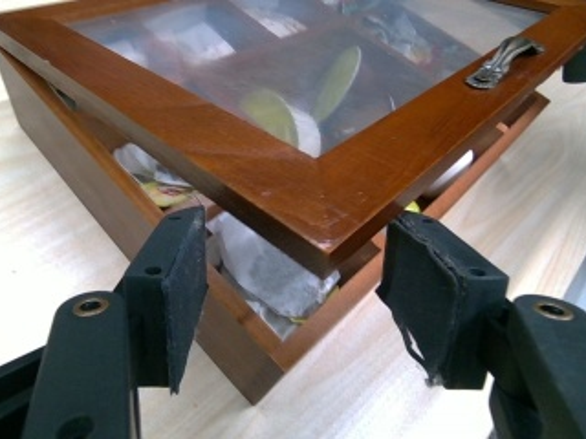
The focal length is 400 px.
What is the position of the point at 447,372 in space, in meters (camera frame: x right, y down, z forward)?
(0.030, 0.030, 0.079)

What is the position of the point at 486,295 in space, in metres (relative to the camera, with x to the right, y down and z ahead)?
(0.034, 0.014, 0.073)

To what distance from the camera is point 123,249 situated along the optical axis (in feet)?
0.580

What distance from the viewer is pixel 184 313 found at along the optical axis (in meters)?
0.080

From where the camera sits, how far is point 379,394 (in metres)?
0.176

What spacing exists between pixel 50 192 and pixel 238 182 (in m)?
0.150

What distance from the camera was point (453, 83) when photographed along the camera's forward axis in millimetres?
152

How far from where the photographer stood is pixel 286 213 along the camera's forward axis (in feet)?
0.263

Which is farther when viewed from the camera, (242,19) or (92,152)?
(242,19)

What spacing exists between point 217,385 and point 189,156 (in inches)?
4.16

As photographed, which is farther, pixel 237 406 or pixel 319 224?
pixel 237 406

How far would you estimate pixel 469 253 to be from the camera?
8.2 cm

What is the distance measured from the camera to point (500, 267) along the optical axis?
0.791 feet

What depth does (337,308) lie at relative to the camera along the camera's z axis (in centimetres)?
13.8

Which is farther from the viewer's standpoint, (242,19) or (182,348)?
(242,19)

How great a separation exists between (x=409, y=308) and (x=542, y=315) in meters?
0.028

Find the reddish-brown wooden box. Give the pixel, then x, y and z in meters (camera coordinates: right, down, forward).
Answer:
(103, 196), at (-0.081, -0.010, 0.163)

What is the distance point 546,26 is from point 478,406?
0.190 m
